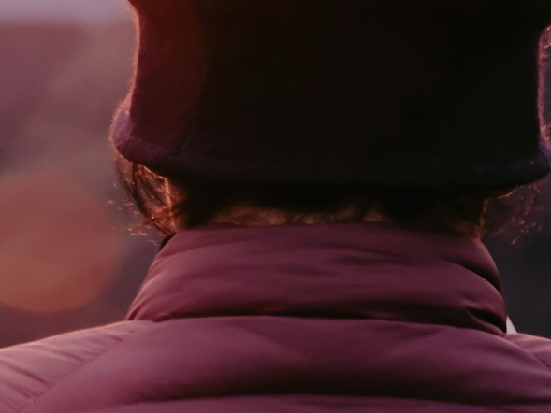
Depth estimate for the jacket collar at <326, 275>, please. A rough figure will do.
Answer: Approximately 25 in.
